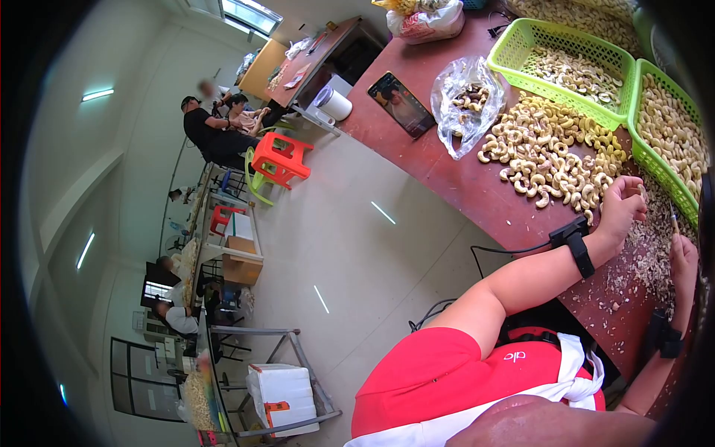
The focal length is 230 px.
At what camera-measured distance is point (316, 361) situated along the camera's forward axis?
1.303 m

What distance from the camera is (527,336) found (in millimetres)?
291

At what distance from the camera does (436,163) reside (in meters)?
0.472

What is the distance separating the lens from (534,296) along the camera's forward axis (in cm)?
24.5

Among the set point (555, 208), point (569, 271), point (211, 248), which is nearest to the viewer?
point (569, 271)

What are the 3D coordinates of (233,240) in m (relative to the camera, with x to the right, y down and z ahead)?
(-1.506, 0.182, 2.244)

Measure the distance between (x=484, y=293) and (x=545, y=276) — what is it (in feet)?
0.305

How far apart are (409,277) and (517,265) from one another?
81.6cm

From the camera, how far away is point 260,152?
1.787 meters

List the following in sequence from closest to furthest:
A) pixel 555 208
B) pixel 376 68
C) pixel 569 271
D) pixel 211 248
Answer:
pixel 569 271
pixel 555 208
pixel 376 68
pixel 211 248

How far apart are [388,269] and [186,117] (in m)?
2.449

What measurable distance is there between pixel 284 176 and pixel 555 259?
7.049 ft

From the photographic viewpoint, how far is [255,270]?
7.358ft

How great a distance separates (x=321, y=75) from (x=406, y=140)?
178.3 cm

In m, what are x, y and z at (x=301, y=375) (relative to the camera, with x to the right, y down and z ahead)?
(-0.407, 0.914, 1.132)

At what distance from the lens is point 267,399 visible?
91.9cm

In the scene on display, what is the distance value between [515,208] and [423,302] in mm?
746

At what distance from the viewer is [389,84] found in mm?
446

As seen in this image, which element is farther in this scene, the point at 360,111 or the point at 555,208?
the point at 360,111

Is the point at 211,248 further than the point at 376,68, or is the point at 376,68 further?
the point at 211,248

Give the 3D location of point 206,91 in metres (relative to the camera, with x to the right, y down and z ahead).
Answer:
(-2.153, -1.778, 2.085)

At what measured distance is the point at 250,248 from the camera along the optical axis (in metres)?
2.303
